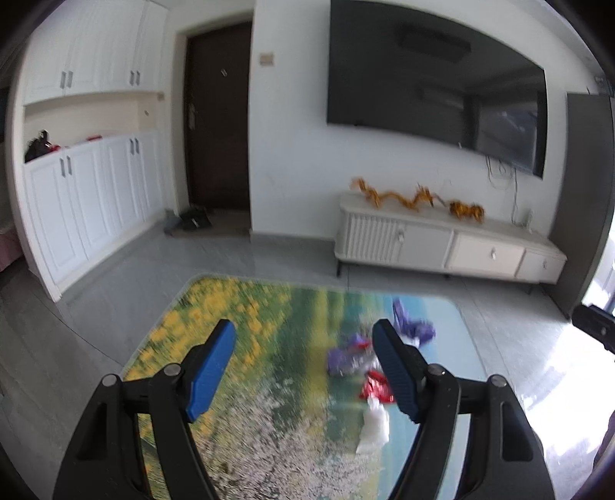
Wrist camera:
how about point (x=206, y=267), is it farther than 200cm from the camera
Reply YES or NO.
NO
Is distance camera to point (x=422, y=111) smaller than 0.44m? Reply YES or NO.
NO
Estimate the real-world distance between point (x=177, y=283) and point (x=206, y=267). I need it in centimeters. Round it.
roughly 21cm
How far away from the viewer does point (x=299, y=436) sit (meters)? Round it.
roughly 0.22m
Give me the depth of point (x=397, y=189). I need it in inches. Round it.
roughly 50in
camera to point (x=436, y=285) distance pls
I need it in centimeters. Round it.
roughly 126cm
